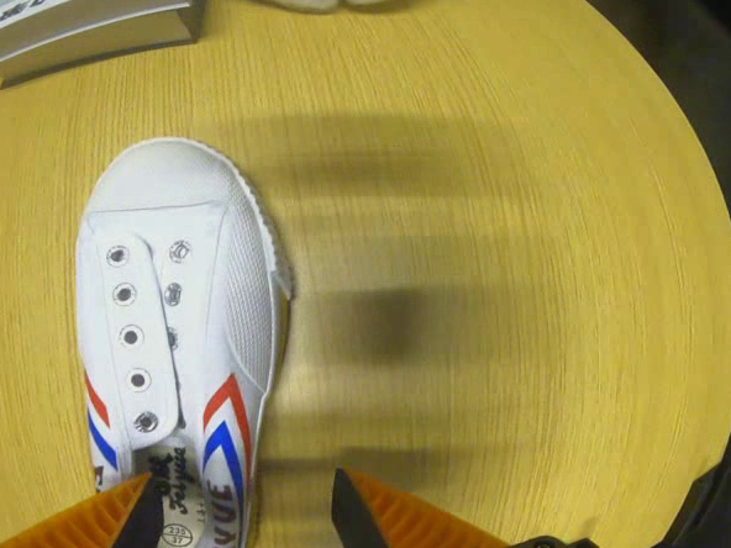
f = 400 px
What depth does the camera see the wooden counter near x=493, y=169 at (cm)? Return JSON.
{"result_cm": 20.7}
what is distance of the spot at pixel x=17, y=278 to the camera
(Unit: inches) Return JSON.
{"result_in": 6.6}
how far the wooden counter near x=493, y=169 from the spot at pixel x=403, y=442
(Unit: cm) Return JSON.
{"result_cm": 16.5}
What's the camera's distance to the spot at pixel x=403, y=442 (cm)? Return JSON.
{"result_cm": 17.9}
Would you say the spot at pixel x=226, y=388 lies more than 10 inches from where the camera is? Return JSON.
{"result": false}
